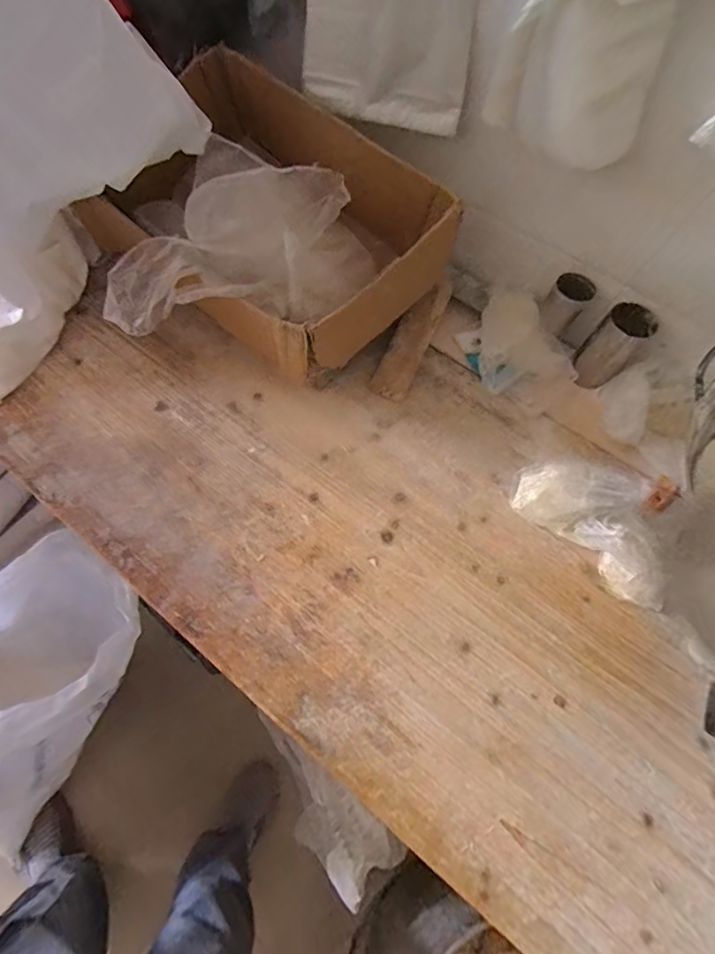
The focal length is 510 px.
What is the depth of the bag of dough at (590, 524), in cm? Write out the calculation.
Edge pixels: (515, 484), (660, 607)
Physical size: about 28.1 cm
Size in pixels = sqrt((660 - 515)^2 + (607 - 484)^2) = 190 px
Distance = focal length * physical size / size in pixels = 510 * 28.1 / 190 = 75.4 cm
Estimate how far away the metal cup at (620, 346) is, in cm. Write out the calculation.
Edge pixels: (645, 307), (580, 387)
Physical size: about 17.4 cm
Size in pixels = sqrt((645 - 580)^2 + (387 - 307)^2) = 103 px
Distance = focal length * physical size / size in pixels = 510 * 17.4 / 103 = 86.2 cm
